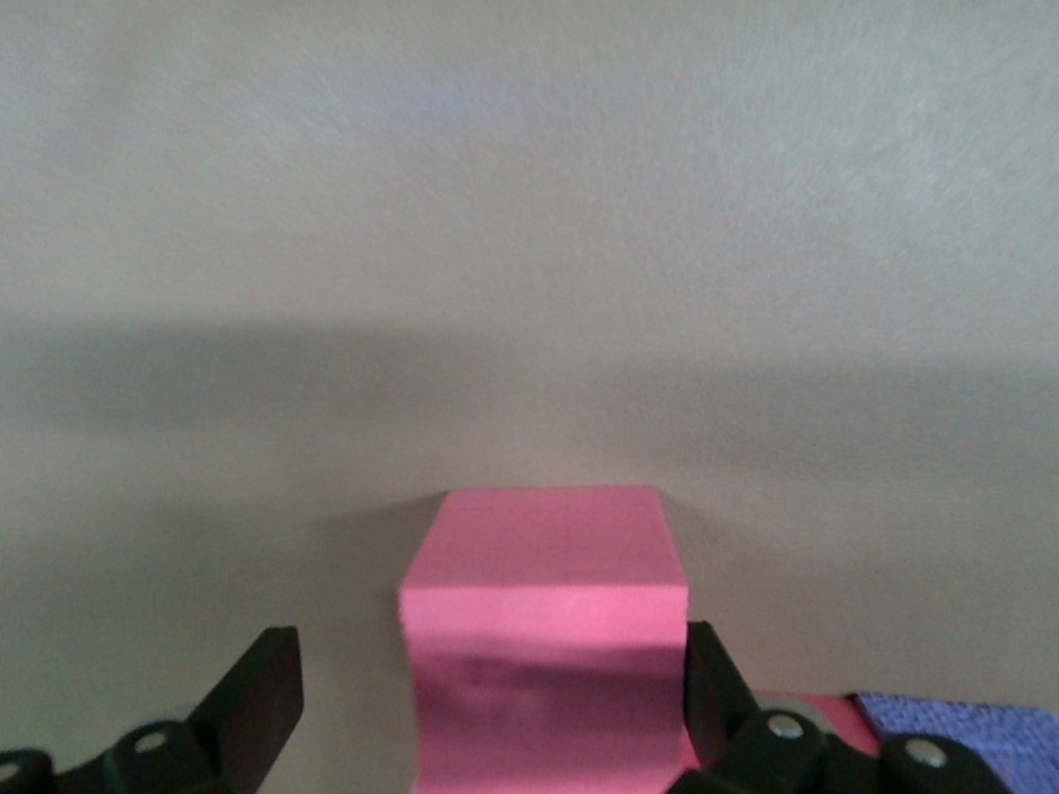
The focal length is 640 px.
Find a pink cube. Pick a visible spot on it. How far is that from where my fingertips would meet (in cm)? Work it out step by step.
Where the fingertips would meet: at (491, 632), depth: about 16.4 cm
Pink cube: at (546, 594), depth: about 13.1 cm
Ahead = object depth - fingertip depth = 13.1 - 16.4 = -3.3 cm
Right of the fingertips: about 1.4 cm
Down from the fingertips: about -2.0 cm
Straight-line distance = sqrt(ahead^2 + right^2 + down^2) = sqrt((-3.3)^2 + 1.4^2 + (-2.0)^2) = 4.1 cm
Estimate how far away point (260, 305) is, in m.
0.183
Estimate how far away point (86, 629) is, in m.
0.209
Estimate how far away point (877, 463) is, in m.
0.182
